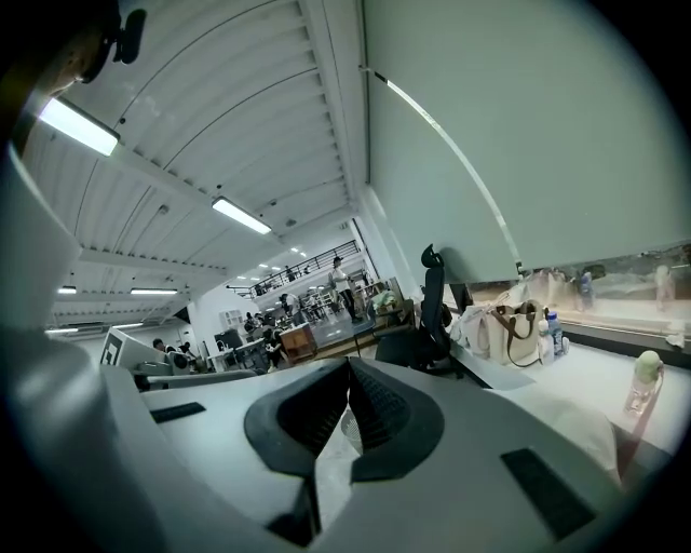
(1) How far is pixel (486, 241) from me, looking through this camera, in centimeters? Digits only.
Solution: 72.1
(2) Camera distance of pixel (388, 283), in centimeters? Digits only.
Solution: 355.2
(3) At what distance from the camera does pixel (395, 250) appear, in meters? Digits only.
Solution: 2.380
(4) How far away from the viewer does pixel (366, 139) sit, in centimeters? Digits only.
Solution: 158.8
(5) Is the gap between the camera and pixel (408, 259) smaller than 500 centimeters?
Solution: yes
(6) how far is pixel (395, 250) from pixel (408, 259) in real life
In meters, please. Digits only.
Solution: 0.271
